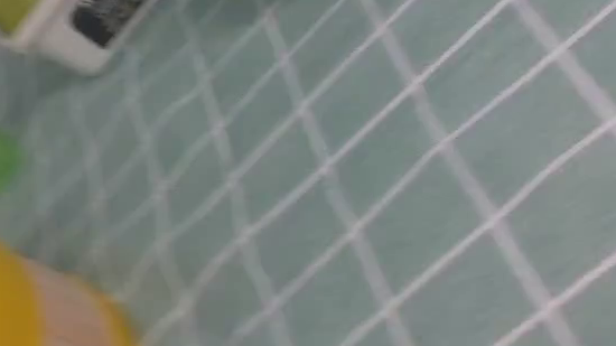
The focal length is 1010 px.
real distance the point at column 514, row 301 to the point at column 126, row 39: 14.1 in
the point at column 126, row 39 vs the point at column 514, row 301 nearer: The point at column 514, row 301
est. distance the point at column 529, row 302 to the point at column 278, row 268: 4.8 in
the point at column 278, row 268 depth estimate: 15.7 in
the point at column 552, row 317 depth estimate: 11.5 in
distance from the point at column 132, row 89 to the point at column 552, row 317: 13.2 in
the point at column 316, row 16 camera distance: 17.9 in
